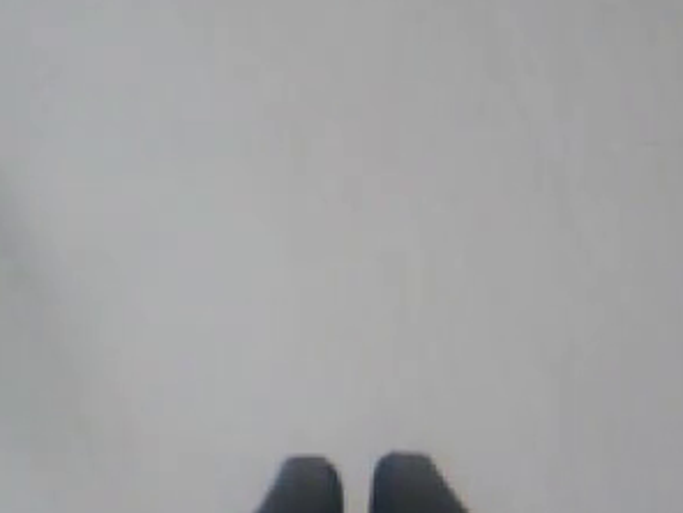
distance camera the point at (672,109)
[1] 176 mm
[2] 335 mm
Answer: 1
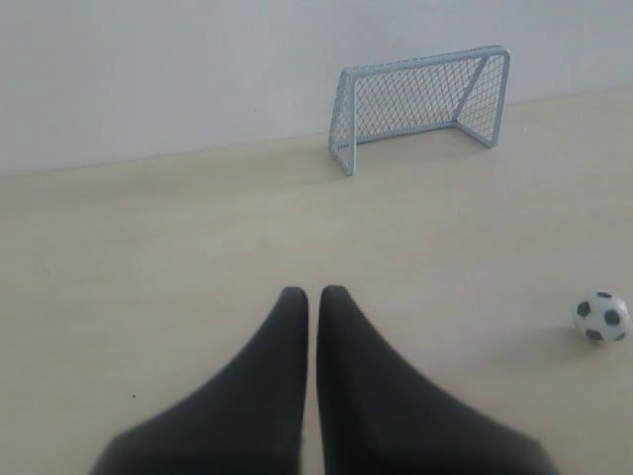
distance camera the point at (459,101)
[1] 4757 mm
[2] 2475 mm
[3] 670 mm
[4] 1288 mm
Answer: 3
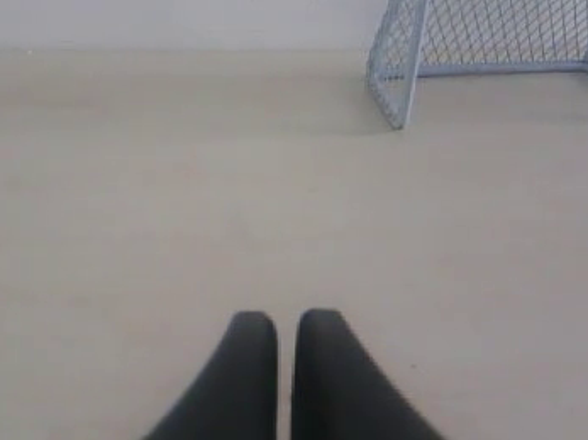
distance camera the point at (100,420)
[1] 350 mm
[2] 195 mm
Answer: 1
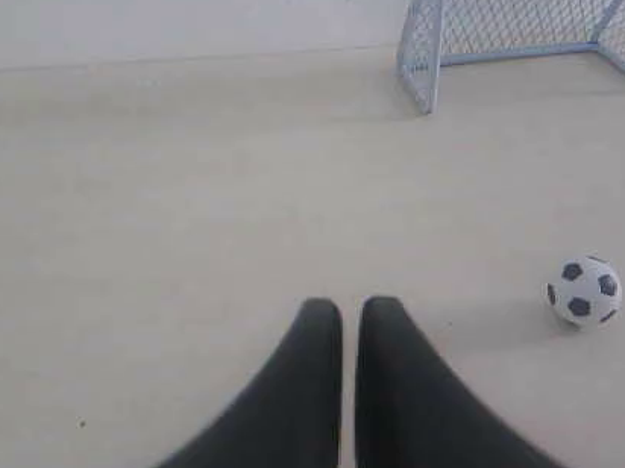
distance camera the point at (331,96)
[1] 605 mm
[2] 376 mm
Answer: 1
